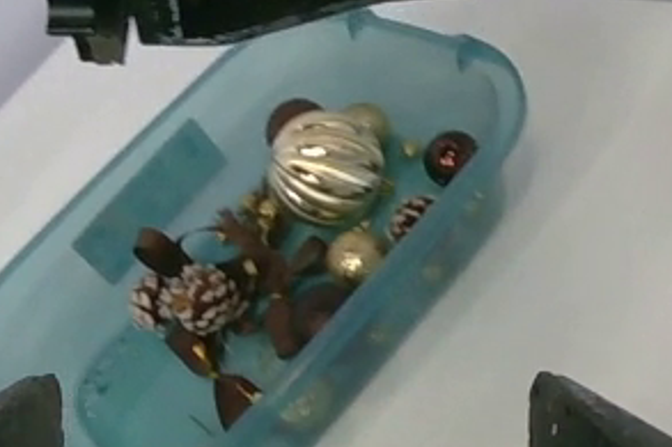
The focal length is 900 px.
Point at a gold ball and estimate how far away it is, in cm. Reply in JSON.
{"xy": [326, 163], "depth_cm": 56.0}
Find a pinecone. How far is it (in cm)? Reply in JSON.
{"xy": [193, 296], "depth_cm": 56.9}
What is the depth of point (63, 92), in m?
0.875
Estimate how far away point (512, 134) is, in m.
0.487
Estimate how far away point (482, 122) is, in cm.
54.9
